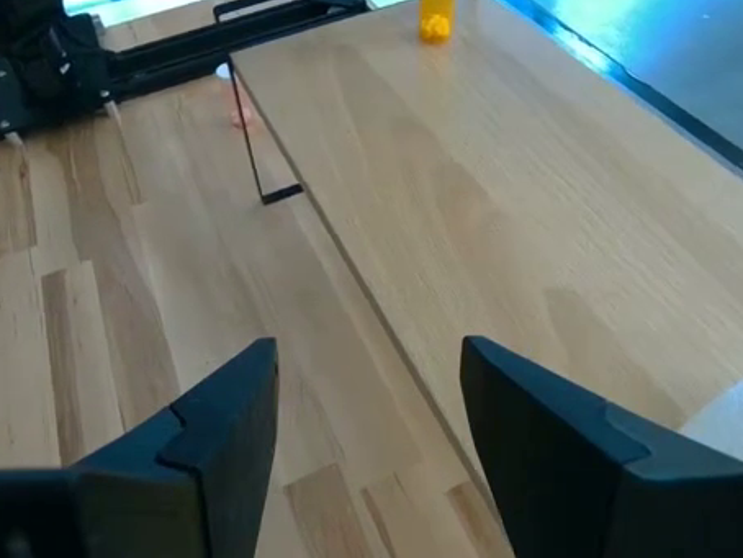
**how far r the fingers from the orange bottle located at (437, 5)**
0.300 m

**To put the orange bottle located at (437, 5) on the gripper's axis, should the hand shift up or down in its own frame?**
up

